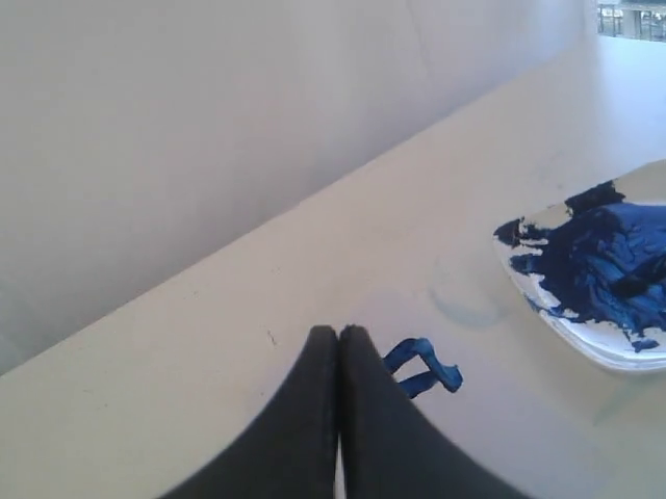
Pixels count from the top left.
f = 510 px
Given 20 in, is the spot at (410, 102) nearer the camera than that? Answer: nope
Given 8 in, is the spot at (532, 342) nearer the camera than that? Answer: nope
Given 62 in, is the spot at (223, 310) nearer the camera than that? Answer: yep
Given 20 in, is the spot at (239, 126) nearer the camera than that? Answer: nope
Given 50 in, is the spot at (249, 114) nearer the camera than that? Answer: yep
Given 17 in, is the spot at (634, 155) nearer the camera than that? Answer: nope
